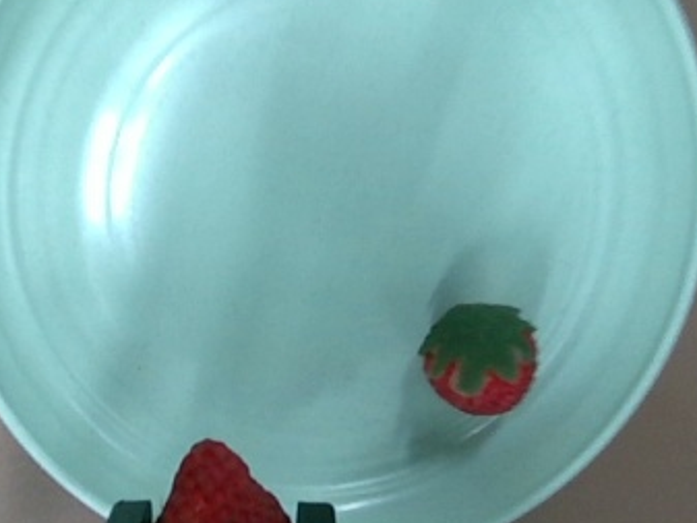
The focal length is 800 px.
1. Any idea how far the spot at pixel [435, 174] is from the spot at pixel [189, 478] in inches? Answer in JSON.
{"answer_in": 4.4}
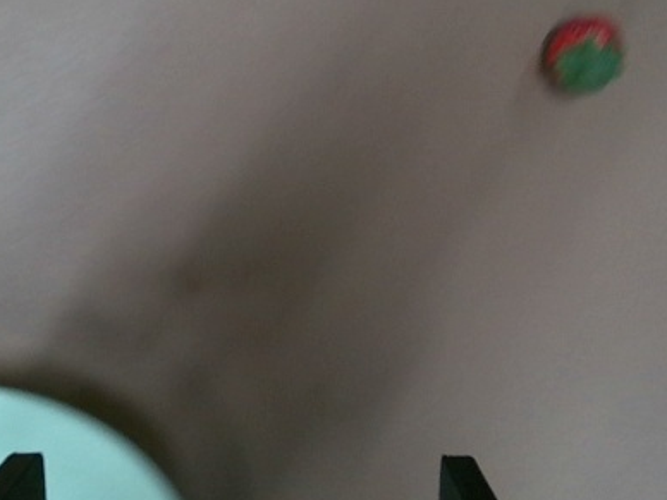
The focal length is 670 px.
2. Any idea how far the spot at pixel [128, 188] is from the spot at pixel [133, 389] in inches? Answer in JSON.
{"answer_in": 3.2}
